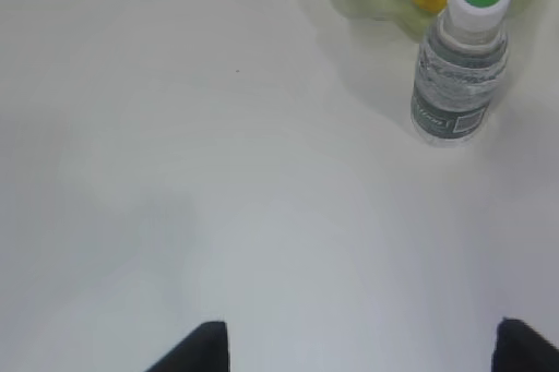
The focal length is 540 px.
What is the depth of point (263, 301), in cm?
44.0
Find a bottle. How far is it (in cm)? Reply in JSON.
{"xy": [462, 60], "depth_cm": 33.0}
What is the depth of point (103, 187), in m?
0.472
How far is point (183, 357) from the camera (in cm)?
9.9
